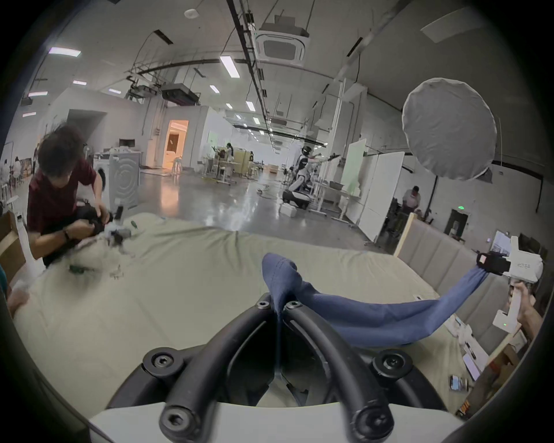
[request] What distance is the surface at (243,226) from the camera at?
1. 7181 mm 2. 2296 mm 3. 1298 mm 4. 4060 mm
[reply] 2
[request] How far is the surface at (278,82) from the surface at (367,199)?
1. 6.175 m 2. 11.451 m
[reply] 1
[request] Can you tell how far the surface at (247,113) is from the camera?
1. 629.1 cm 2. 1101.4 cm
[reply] 1
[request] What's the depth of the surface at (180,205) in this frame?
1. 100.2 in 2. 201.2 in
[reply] 1
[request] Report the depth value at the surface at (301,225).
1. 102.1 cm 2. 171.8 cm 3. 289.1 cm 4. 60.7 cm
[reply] 3
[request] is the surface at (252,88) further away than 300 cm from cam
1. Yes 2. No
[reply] 1
